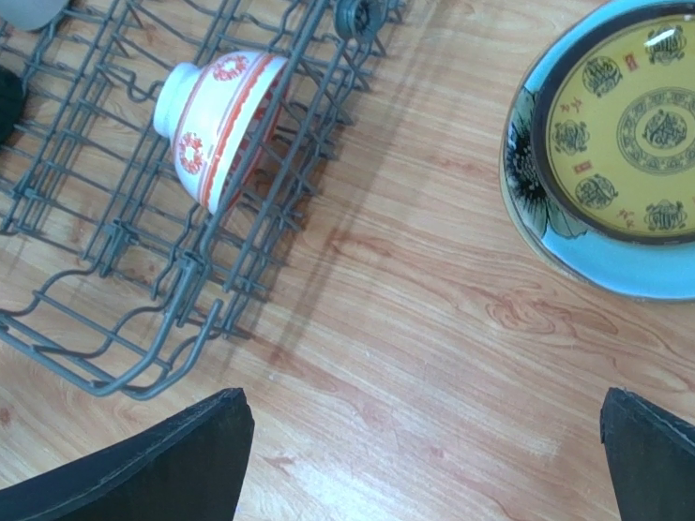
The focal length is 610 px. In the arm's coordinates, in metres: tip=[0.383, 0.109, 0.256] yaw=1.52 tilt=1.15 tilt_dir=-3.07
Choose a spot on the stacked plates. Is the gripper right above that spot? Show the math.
Stacked plates: at (672, 127)
Where the gripper would land: (527, 457)
Offset right in the image ≈ 0.098 m
Offset up in the image ≈ 0.188 m
Image right, in the arm's axes = (cos(yaw), sin(yaw)) = (cos(1.52), sin(1.52)) = (0.051, 0.999)
Image up, in the arm's axes = (-sin(yaw), cos(yaw)) = (-0.999, 0.051)
Move = offset right × image right + offset up × image up = 0.098 × (0.051, 0.999) + 0.188 × (-0.999, 0.051) = (-0.183, 0.107) m
New position = tip + move = (0.383, 0.109) + (-0.183, 0.107) = (0.200, 0.216) m
Distance to move = √((-0.183)² + 0.107²) = 0.212 m
Lined up (within 0.02 m)? 0.212 ≥ 0.02, so no
